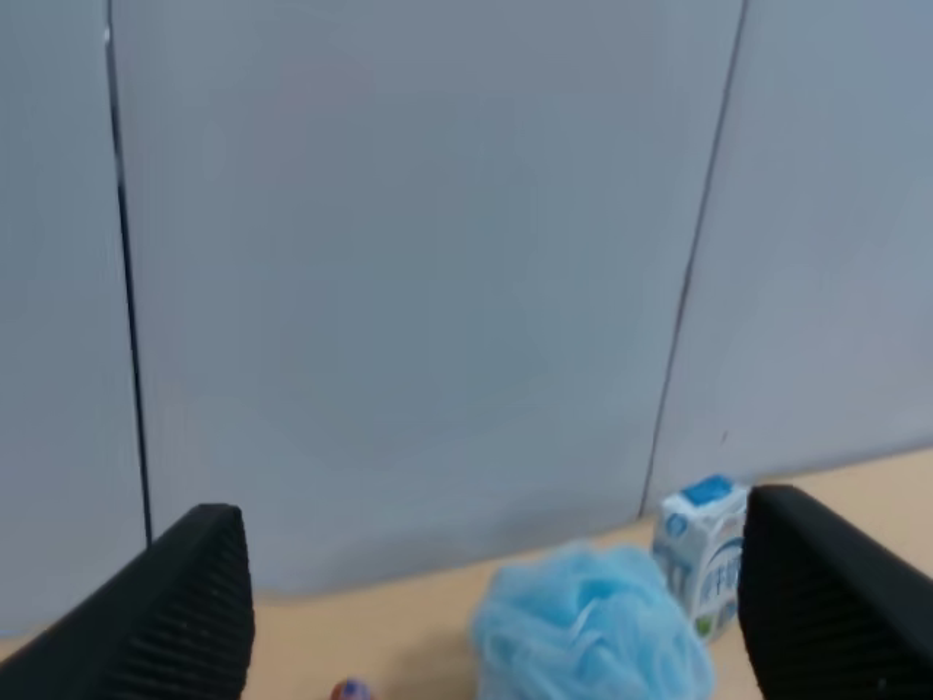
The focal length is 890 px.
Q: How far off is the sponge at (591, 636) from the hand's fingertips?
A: roughly 362 millimetres
